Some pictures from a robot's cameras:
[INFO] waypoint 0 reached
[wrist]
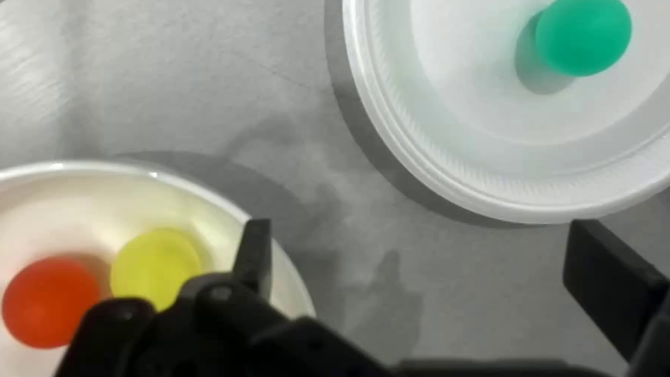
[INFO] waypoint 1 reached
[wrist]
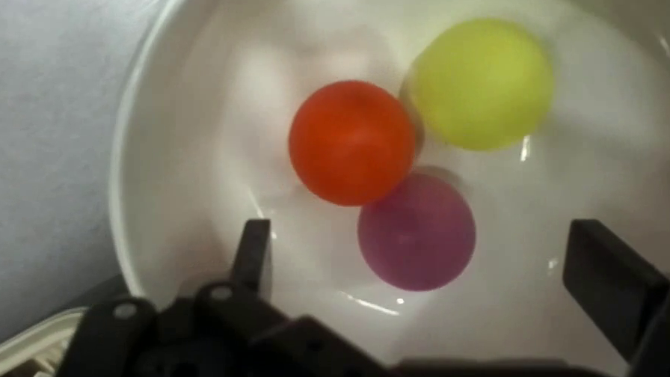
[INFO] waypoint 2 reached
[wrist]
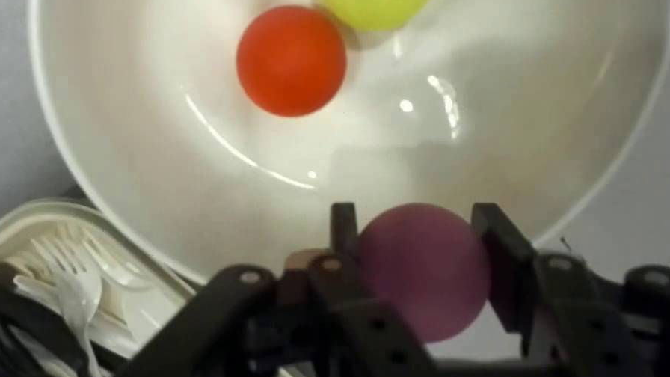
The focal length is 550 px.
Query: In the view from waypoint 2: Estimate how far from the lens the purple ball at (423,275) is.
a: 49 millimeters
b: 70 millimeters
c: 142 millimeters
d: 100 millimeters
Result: c
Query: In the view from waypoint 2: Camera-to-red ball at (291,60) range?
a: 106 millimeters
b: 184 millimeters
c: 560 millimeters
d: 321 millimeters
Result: b
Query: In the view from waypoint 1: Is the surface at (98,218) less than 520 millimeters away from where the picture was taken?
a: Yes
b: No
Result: a
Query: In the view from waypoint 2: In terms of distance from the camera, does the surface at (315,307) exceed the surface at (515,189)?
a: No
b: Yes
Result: a
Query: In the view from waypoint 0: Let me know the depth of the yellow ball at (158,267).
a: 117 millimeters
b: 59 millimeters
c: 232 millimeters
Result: c
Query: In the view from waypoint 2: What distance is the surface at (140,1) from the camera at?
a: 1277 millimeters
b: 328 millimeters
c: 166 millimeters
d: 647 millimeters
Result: c
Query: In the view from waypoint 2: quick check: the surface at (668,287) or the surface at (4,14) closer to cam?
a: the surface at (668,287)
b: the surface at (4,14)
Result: a
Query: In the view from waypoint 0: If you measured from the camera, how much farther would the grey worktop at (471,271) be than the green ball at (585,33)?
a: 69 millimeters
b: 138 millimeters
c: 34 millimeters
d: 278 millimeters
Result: a
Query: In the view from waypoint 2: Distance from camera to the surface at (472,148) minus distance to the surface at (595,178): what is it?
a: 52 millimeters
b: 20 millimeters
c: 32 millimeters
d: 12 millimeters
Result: c
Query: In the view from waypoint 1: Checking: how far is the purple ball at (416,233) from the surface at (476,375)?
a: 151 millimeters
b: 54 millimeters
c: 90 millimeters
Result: c
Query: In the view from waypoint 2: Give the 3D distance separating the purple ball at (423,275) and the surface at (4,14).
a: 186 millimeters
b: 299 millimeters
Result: a
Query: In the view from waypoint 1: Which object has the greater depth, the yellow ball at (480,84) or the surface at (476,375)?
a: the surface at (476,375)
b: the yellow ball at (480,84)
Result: b
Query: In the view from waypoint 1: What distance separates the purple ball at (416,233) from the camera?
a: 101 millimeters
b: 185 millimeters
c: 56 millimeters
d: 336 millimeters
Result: b
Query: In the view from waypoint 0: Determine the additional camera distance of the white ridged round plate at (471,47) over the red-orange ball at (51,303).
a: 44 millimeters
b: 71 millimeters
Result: a
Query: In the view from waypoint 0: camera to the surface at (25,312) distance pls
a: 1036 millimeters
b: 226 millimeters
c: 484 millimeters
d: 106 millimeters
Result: b
